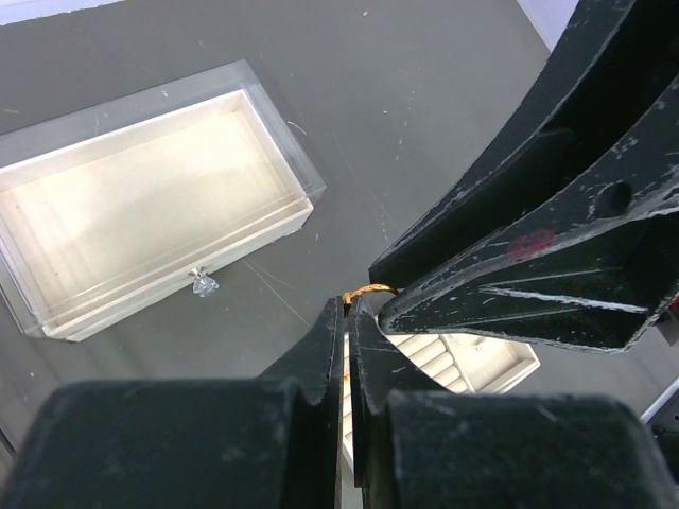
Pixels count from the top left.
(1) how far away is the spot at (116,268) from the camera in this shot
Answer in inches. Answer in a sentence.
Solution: The spot at (116,268) sits about 13.3 in away.
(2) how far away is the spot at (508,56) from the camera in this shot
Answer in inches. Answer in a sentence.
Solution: The spot at (508,56) sits about 23.3 in away.
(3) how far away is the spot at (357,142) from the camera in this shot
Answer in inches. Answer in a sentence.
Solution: The spot at (357,142) sits about 19.1 in away.
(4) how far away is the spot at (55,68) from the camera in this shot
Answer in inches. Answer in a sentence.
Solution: The spot at (55,68) sits about 16.0 in away.
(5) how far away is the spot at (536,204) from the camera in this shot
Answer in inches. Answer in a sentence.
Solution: The spot at (536,204) sits about 5.1 in away.
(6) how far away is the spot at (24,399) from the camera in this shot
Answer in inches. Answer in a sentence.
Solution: The spot at (24,399) sits about 13.1 in away.
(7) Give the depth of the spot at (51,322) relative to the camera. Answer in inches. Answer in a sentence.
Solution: The camera is 11.7 in from the spot at (51,322).
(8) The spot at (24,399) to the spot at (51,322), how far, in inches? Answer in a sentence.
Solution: They're about 3.6 in apart.
